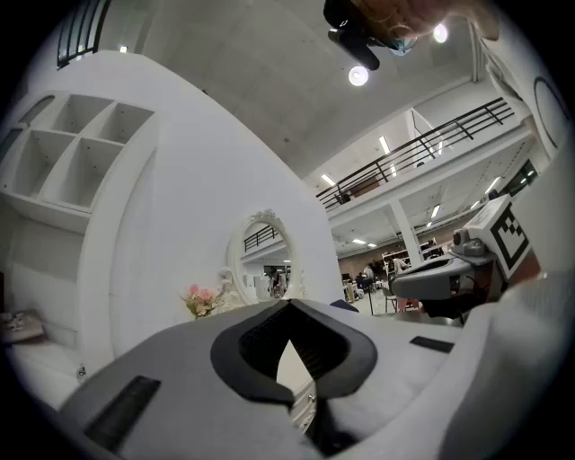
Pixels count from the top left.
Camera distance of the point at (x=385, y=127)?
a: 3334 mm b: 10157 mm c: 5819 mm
a: 3334 mm
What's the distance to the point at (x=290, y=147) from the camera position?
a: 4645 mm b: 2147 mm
a: 4645 mm
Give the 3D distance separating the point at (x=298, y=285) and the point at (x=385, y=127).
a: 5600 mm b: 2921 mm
a: 5600 mm
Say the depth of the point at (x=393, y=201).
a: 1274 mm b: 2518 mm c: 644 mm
b: 2518 mm
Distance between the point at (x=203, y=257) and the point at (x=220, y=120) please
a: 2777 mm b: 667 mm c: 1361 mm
c: 1361 mm
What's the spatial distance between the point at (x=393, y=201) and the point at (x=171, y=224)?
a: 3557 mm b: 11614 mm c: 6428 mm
a: 3557 mm
